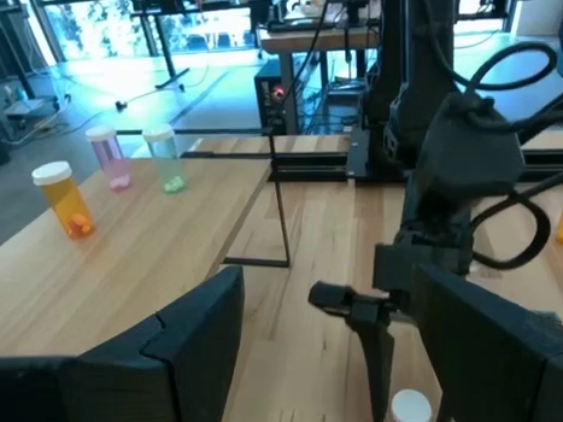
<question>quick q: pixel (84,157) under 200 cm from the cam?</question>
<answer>No</answer>
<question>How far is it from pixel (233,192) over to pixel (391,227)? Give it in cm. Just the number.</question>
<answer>26.0</answer>
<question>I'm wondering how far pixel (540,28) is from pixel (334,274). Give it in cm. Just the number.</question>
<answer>500.2</answer>
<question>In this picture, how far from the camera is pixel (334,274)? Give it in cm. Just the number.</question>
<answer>47.3</answer>
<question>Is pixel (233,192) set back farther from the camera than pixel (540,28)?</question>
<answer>No</answer>
